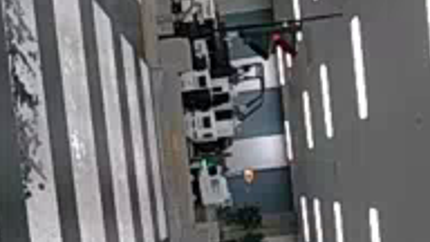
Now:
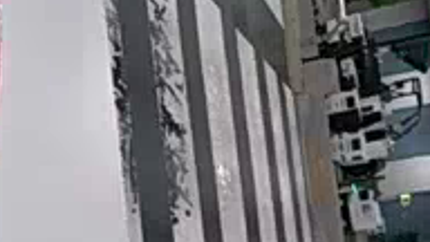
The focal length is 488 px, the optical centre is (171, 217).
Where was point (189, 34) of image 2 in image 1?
[42, 0]
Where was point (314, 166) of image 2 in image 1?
[168, 142]
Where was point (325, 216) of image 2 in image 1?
[178, 190]
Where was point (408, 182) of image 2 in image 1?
[251, 159]
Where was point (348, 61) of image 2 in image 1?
[200, 42]
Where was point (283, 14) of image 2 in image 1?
out of view
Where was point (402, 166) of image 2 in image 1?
[246, 145]
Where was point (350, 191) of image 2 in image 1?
[200, 167]
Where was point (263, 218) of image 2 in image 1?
[118, 192]
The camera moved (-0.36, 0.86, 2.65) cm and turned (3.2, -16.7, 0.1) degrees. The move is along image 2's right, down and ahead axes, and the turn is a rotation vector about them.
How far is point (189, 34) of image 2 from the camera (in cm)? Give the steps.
Same point in image 1: (42, 0)
Lens distortion: small
Corrected for the turn = (42, 0) rotated by (-3.2, 16.7, -0.1) degrees = (188, 38)
Disparity in y = 38 - 34 = 4 px, too small to triangulate
Depth ~ 299.4 cm
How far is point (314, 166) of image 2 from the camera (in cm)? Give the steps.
Same point in image 1: (168, 142)
Lens distortion: small
Corrected for the turn = (168, 142) rotated by (-3.2, 16.7, -0.1) degrees = (314, 167)
Disparity in y = 167 - 166 = 1 px, too small to triangulate
Depth ~ 656.8 cm
